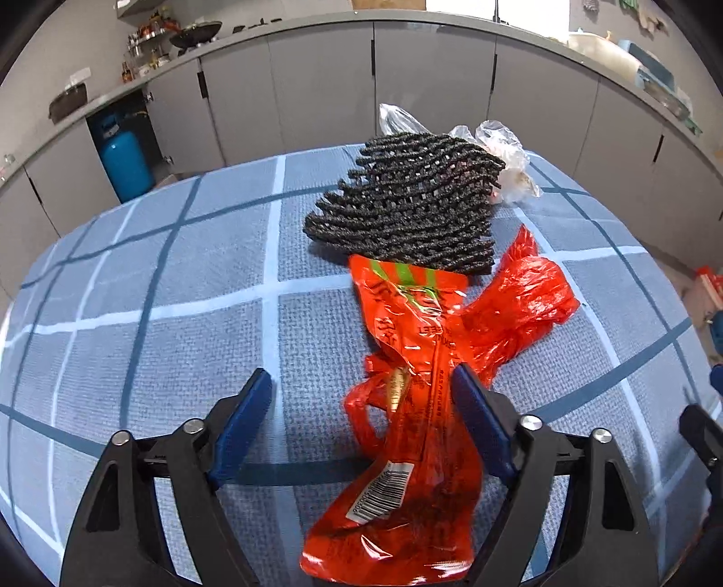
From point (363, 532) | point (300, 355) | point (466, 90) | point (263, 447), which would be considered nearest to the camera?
point (363, 532)

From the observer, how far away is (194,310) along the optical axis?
163 millimetres

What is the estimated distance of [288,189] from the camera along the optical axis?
9.46 inches

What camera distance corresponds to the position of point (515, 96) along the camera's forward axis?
695 mm

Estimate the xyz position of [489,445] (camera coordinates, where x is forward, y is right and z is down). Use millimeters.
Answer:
(71, 41, 46)

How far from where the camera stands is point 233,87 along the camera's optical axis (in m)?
0.902

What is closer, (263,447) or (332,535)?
(332,535)

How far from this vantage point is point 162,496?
8.9cm

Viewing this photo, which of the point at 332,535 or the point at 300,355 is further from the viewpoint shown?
the point at 300,355

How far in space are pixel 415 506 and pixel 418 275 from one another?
0.113m

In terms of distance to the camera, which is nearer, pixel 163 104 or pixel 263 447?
pixel 263 447

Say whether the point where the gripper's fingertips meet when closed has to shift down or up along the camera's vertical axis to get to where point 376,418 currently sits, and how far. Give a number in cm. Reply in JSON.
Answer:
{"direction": "down", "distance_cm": 2.0}

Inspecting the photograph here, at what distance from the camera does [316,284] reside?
0.553 ft

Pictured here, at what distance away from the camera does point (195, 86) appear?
89.0 centimetres

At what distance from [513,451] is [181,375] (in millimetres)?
163

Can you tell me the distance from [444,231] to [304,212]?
0.115m

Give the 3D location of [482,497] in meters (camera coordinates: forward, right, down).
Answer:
(0.093, 0.056, 0.091)

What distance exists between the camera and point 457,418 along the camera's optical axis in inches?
4.19

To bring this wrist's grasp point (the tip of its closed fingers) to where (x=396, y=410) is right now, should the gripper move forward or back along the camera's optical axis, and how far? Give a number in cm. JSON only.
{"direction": "back", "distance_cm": 2.0}

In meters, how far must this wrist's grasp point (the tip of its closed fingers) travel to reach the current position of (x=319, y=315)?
0.040

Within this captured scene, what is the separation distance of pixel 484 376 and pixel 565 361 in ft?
0.210

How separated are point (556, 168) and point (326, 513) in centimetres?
46.5

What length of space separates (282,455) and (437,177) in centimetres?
17.7

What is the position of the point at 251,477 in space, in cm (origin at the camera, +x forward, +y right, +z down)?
(10.1, -4.9, 8.3)

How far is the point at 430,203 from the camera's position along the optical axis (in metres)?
0.158

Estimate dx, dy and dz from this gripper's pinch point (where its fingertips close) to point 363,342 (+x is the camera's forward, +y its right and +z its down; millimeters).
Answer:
(13, 3, -11)

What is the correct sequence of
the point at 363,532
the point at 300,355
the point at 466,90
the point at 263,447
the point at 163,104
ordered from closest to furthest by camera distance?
the point at 363,532, the point at 263,447, the point at 300,355, the point at 466,90, the point at 163,104
